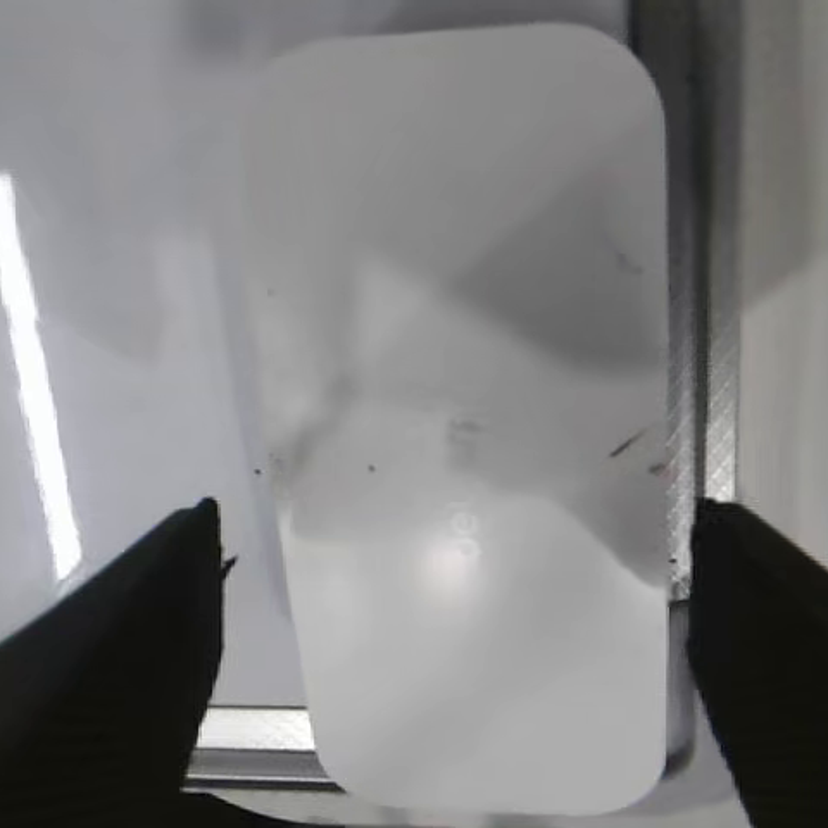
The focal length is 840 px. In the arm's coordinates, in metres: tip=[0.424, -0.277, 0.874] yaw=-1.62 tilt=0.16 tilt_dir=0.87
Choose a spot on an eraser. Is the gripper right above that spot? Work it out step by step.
Eraser: pixel (466, 432)
Where the gripper would land: (464, 496)
Error right in the picture: about -0.001 m
Error up in the picture: about 0.011 m
Picture right, in the arm's axes = (cos(yaw), sin(yaw)) = (cos(-1.62), sin(-1.62)) = (-0.049, -0.999)
Picture up, in the arm's axes = (-sin(yaw), cos(yaw)) = (0.999, -0.049)
Move = error right * picture right + error up * picture up = -0.001 * (-0.049, -0.999) + 0.011 * (0.999, -0.049) = (0.011, 0.000) m
Target = tip + move = (0.424, -0.277) + (0.011, 0.000) = (0.435, -0.277) m
Distance to move = sqrt(0.011^2 + 0.000^2) = 0.011 m
Lined up (within 0.02 m)? 0.011 < 0.02, so yes
